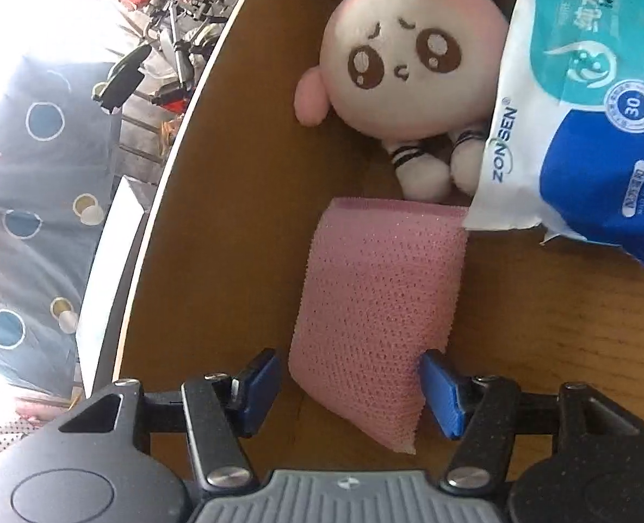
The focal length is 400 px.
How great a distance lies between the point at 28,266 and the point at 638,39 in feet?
7.325

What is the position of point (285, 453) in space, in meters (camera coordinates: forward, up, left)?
(0.215, -0.110, 0.022)

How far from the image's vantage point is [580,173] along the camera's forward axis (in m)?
0.113

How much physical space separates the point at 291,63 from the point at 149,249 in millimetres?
120

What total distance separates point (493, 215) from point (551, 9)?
3.56 inches

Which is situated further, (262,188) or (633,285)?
(262,188)

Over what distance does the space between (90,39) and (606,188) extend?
90.86 inches

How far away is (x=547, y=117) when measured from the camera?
0.399ft

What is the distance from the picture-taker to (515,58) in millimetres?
130

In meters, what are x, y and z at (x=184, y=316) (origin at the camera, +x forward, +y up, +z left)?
(0.176, -0.025, 0.063)

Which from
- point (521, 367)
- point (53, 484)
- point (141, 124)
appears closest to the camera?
point (53, 484)

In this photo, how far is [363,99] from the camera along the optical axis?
0.179 m

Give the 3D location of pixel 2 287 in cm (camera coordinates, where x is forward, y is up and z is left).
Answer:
(157.0, -12.7, 160.9)

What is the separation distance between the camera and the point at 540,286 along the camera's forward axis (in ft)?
0.510

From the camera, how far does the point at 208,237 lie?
182 millimetres

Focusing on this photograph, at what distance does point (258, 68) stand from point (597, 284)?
0.186 meters

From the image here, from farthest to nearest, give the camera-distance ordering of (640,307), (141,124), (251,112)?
(141,124) → (251,112) → (640,307)

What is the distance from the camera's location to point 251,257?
19.7cm

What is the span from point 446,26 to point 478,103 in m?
0.037

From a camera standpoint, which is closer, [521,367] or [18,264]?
[521,367]

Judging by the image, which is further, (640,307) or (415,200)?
(415,200)

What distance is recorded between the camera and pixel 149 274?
0.541 feet

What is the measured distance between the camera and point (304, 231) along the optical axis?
0.215m
